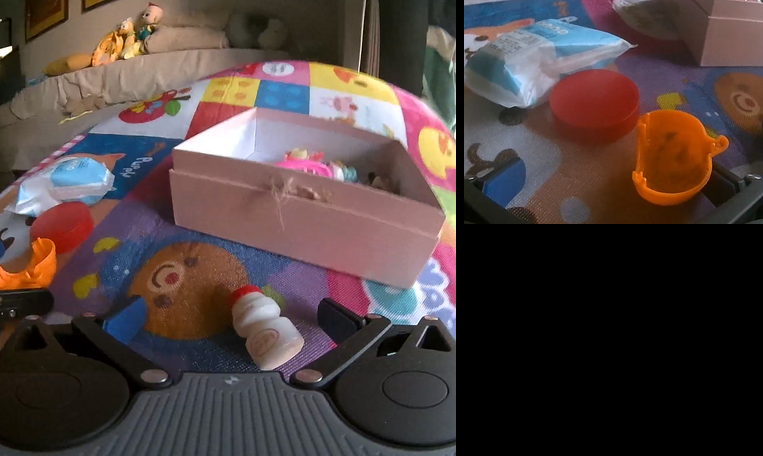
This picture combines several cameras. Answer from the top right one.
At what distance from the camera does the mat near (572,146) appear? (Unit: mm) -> Depth: 169 mm.
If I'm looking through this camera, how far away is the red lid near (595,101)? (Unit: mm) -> 182 mm or so.
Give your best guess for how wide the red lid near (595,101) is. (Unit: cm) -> Probably around 6.0 cm.
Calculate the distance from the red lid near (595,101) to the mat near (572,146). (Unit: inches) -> About 1.3 in, straight-line.
